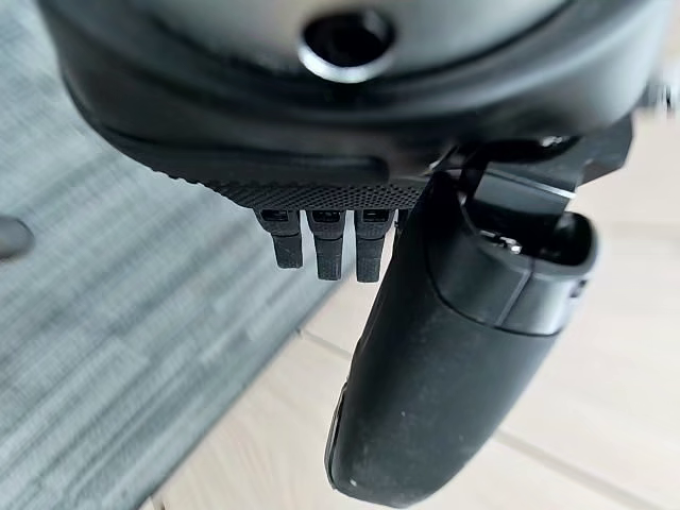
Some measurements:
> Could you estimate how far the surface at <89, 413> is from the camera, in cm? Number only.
57.1
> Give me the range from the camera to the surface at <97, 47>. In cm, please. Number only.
4.2
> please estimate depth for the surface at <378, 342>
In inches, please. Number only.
2.7
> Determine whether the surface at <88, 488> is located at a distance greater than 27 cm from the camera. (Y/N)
Y
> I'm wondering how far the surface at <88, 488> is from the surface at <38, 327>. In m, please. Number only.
0.323
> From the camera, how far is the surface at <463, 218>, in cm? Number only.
5.4
